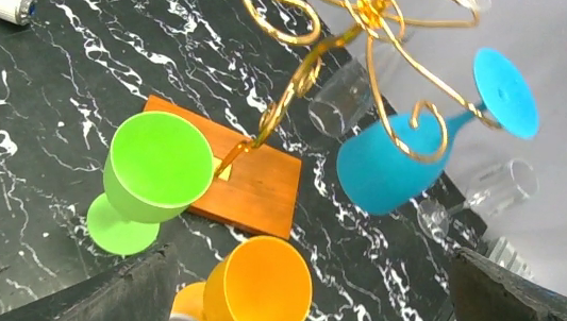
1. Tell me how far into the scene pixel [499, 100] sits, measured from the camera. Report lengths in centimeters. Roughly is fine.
approximately 33 cm
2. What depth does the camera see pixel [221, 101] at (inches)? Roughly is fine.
approximately 25 in
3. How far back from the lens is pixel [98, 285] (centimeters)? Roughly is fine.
approximately 11 cm
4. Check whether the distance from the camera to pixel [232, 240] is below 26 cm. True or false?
false
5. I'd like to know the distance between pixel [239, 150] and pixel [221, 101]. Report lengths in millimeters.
approximately 146 mm
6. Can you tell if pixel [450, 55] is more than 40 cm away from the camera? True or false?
true
